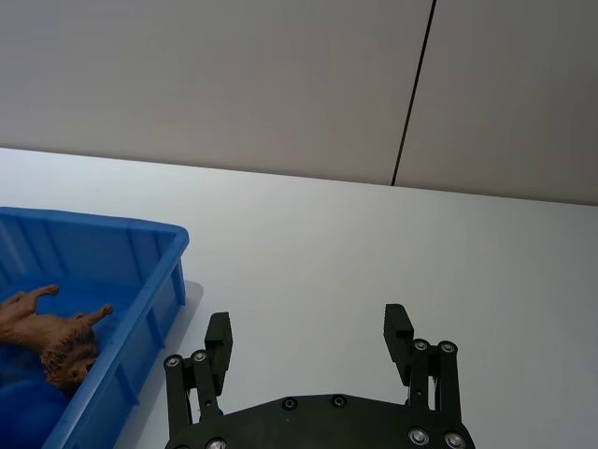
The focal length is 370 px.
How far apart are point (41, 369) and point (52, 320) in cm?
4.1

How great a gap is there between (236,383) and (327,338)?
0.085 meters

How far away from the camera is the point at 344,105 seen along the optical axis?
19.19 inches

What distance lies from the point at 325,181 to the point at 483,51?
251 millimetres

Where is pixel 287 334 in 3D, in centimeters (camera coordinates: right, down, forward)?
(-0.9, 9.5, 31.8)

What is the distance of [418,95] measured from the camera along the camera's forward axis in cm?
47.1

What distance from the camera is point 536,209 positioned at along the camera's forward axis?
0.507 m

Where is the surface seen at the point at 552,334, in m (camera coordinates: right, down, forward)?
(0.234, 0.101, 0.335)

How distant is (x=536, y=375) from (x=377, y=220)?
0.230m

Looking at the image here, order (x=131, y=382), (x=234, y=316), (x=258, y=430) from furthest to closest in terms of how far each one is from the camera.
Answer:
(x=234, y=316)
(x=131, y=382)
(x=258, y=430)

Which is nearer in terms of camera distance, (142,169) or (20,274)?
(20,274)

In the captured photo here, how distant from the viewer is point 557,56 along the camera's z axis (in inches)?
16.87

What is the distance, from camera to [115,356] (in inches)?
8.24

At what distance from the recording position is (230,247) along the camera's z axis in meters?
0.404

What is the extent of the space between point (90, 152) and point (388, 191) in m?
0.453

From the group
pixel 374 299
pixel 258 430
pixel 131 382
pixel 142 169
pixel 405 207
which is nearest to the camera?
pixel 258 430

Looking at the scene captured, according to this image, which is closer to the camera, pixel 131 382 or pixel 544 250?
pixel 131 382

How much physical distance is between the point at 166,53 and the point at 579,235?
1.899ft

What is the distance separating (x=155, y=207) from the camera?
45.7 cm

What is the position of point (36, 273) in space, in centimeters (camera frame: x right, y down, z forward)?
(-24.5, 4.6, 34.2)

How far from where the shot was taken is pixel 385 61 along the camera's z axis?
452 mm

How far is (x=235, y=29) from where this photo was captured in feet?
1.468

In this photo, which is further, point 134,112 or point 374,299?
point 134,112
